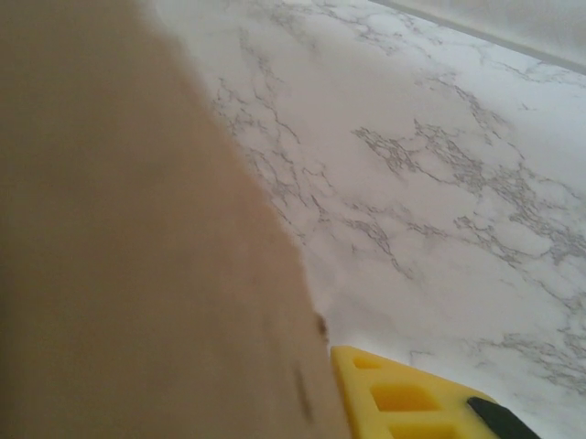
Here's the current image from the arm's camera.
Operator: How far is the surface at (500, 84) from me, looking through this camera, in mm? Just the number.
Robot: 332
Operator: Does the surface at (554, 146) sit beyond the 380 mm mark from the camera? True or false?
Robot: False.
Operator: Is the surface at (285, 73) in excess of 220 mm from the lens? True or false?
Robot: True.
